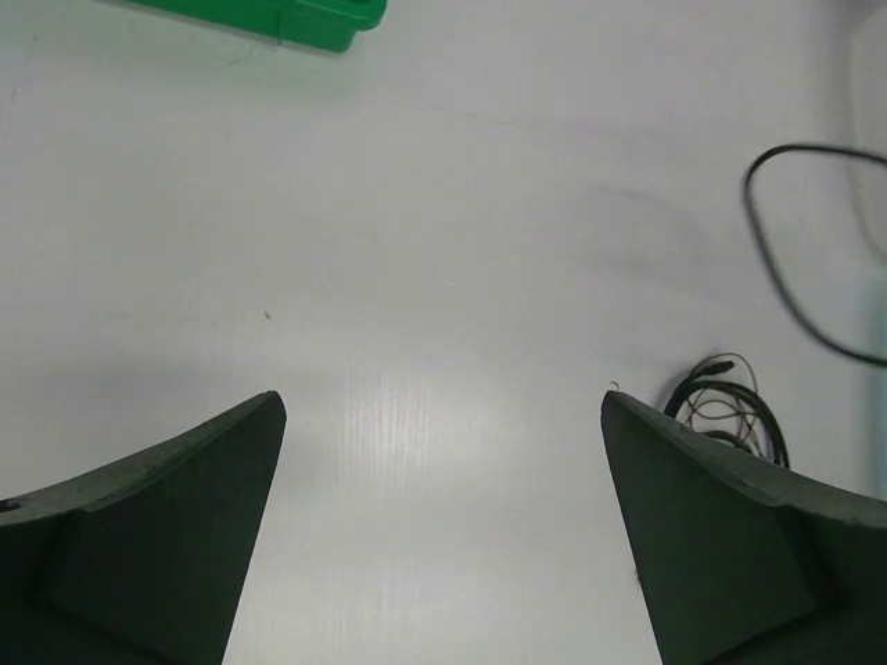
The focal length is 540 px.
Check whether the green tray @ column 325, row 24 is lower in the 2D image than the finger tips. No.
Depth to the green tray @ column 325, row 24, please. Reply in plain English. 35.9 centimetres, roughly.
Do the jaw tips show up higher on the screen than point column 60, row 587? Yes.
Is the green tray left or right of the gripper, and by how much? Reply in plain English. About 6.7 centimetres left.
